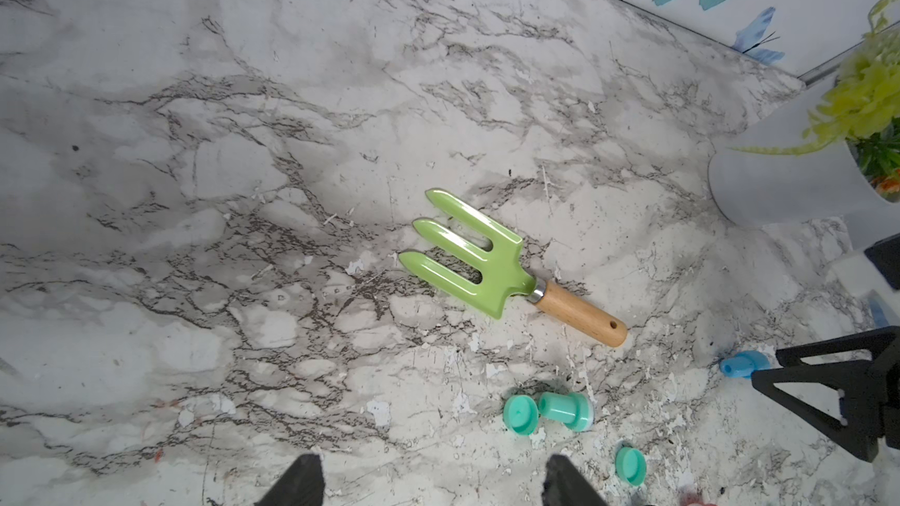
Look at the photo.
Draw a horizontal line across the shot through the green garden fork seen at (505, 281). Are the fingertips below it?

Yes.

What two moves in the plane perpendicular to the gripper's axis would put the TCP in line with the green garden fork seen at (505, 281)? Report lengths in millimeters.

The gripper should go 60 millimeters to the right and 44 millimeters down.

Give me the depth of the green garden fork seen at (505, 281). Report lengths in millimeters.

Estimated at 275 millimeters.

